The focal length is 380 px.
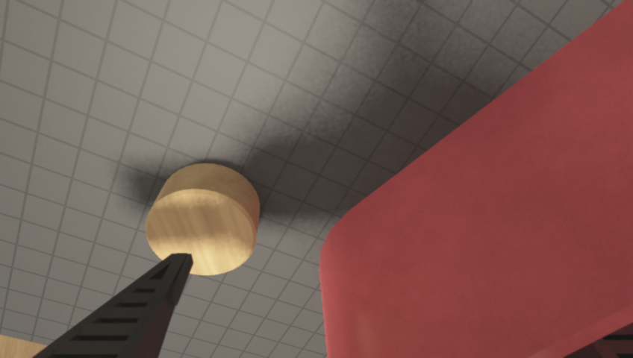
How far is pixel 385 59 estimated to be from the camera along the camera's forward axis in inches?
4.97

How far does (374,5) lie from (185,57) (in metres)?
0.06

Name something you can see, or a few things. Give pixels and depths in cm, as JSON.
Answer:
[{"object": "cylinder", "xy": [205, 218], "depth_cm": 12.9}]

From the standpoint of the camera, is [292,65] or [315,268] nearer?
[292,65]

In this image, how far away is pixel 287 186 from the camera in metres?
0.15

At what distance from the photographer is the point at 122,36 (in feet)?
0.39

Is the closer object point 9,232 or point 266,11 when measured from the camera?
point 266,11

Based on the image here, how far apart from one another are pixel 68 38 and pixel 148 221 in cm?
6.2

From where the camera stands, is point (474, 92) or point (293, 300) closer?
point (474, 92)

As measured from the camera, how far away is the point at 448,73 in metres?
0.13

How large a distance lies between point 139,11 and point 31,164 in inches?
2.78

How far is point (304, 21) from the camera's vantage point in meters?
0.12

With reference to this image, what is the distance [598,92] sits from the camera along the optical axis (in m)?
0.10

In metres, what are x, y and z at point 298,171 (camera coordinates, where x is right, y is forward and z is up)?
(-0.007, 0.145, 0.003)

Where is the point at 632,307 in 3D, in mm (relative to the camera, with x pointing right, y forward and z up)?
(58, 69, -23)

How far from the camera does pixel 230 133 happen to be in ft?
0.45

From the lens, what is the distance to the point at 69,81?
12.4 centimetres

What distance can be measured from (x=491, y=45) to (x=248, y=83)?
0.267 ft
